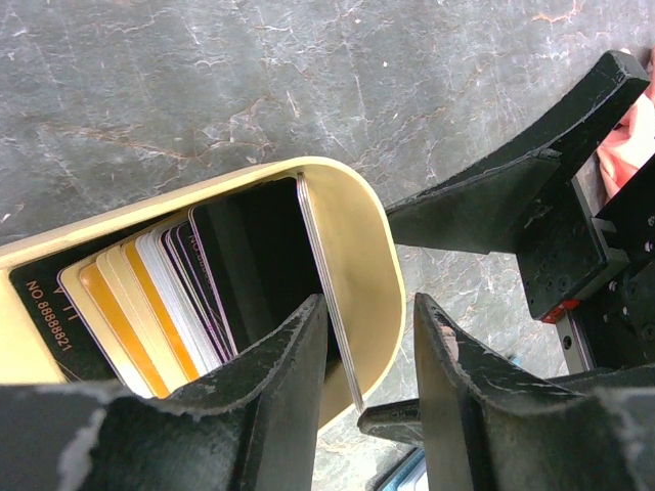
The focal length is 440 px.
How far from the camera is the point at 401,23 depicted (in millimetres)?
241

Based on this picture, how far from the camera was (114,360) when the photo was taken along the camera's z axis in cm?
15.5

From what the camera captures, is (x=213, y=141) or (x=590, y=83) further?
(x=213, y=141)

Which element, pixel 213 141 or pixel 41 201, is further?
pixel 213 141

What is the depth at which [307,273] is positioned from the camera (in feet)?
0.591

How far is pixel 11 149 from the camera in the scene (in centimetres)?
14.7

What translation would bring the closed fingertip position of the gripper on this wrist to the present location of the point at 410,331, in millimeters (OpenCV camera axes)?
(36, 32, 112)

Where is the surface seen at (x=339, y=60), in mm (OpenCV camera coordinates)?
(6, -91, 218)

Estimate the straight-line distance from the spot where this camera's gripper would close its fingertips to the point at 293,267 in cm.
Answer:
4.1

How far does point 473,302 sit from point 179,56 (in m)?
0.229

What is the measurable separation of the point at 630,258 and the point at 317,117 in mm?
148

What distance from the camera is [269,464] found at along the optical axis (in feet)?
0.219

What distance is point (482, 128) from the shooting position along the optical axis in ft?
0.959

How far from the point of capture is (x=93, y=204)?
0.527 feet

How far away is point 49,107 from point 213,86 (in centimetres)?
5.7

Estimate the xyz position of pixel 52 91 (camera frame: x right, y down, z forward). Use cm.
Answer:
(-8.8, -5.0, 15.2)

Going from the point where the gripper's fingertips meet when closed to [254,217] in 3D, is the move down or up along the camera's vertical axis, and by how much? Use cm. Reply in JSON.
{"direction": "up", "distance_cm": 2.9}

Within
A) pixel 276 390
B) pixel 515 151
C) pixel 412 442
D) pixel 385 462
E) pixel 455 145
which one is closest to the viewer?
pixel 276 390

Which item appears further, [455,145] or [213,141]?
[455,145]

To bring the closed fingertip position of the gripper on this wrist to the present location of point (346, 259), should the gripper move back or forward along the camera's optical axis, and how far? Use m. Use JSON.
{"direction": "forward", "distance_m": 0.053}

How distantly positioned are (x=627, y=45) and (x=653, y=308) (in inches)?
17.67

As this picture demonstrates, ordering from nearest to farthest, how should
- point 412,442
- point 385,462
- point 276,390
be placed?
point 276,390
point 412,442
point 385,462

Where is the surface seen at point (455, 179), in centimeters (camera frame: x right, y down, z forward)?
(5.4, -2.8, 18.0)

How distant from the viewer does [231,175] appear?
163 mm

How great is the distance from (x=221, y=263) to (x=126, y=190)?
0.151 feet

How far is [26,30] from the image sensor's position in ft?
0.483

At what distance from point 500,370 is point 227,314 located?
100 millimetres
